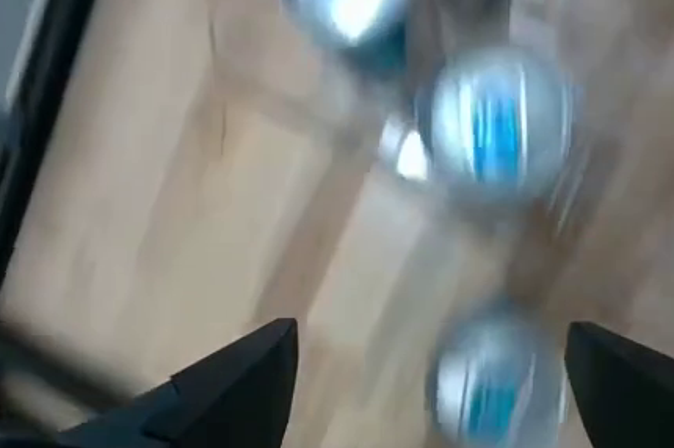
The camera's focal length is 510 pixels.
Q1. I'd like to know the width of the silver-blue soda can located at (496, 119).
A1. ~0.051m

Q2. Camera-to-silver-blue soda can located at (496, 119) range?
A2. ~0.165m

